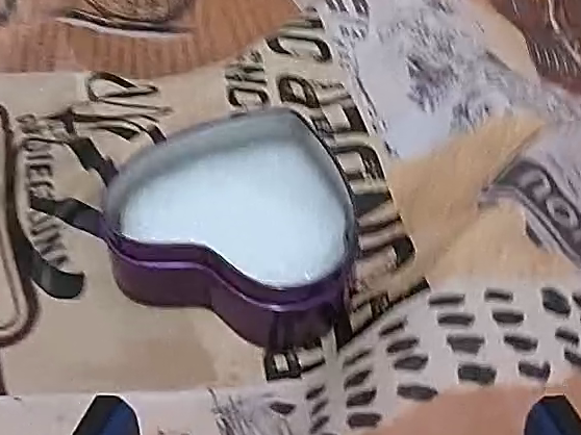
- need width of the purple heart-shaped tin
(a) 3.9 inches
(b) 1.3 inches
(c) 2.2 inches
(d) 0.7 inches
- a
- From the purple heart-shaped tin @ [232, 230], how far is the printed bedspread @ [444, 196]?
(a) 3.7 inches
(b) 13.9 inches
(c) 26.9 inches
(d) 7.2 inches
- a
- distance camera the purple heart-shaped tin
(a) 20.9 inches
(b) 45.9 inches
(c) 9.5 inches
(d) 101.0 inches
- c
